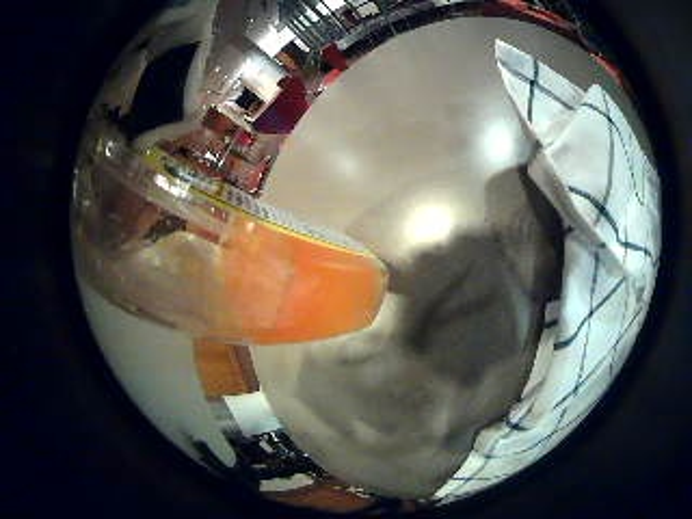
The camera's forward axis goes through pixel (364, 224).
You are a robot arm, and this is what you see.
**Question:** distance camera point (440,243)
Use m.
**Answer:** 0.100 meters

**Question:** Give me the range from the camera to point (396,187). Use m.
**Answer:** 0.130 meters

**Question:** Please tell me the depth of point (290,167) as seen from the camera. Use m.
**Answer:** 0.250 meters

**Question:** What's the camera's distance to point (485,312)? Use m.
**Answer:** 0.072 meters

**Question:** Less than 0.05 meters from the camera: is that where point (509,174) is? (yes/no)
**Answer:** No

